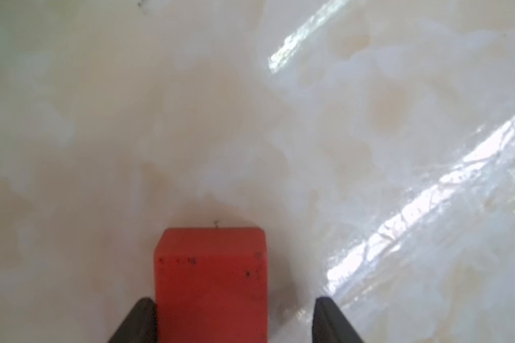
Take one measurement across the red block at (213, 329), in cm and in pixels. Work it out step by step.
Real size ≈ 2.8 cm
Endpoints: (158, 329), (267, 329)
Size in pixels = 267 - 158 = 109 px
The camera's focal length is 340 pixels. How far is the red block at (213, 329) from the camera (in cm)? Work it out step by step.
Depth = focal length × real size / size in pixels = 340 × 2.8 / 109 = 8.7 cm
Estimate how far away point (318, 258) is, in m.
0.102
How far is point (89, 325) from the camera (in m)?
0.108
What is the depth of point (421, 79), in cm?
9.4
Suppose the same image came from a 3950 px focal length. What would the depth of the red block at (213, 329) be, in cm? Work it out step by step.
Depth = focal length × real size / size in pixels = 3950 × 2.8 / 109 = 101.5 cm
